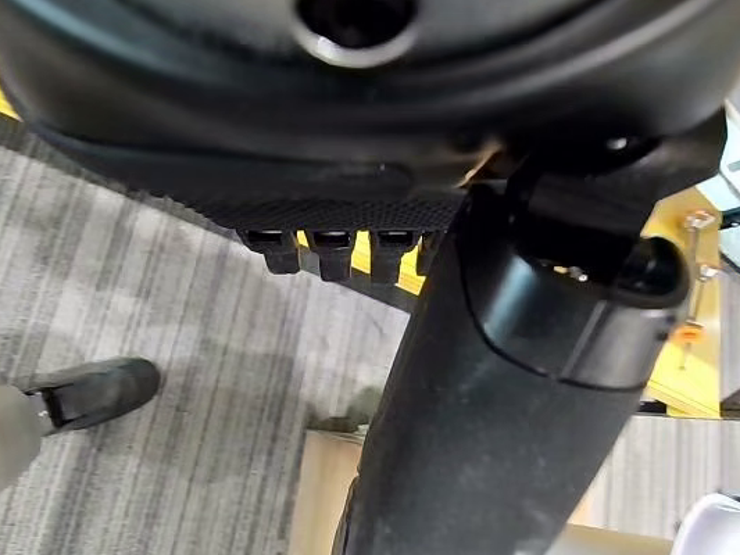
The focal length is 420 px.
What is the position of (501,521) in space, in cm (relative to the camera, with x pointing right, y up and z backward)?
(2.2, -4.1, -6.9)

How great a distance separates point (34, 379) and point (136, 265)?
17.4cm

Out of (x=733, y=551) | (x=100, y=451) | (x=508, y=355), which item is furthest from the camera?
(x=100, y=451)

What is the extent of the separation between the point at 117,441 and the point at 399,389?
1.873 feet

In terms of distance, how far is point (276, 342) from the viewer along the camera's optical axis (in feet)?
2.01

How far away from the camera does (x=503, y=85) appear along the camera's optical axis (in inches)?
1.92

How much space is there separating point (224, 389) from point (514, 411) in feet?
1.87

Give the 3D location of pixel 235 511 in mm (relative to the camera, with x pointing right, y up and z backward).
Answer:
(-182, -316, -550)

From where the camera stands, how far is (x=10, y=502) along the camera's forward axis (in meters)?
0.45

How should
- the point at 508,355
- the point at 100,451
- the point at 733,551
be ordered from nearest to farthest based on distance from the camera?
1. the point at 508,355
2. the point at 733,551
3. the point at 100,451

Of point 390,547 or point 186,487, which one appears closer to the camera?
point 390,547

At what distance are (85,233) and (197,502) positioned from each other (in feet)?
1.22

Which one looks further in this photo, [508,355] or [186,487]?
[186,487]

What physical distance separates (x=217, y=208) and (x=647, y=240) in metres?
0.08

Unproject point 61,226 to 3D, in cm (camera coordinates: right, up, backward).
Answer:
(-37.9, 6.1, -52.4)

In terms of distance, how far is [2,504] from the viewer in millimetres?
451

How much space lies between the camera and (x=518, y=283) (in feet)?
0.19

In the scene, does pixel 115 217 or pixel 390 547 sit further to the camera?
pixel 115 217

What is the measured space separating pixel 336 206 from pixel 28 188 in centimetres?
59.5

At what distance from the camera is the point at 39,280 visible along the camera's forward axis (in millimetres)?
506

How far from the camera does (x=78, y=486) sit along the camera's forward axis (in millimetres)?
484

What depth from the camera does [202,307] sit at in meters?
0.58

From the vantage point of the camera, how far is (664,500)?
1.09m
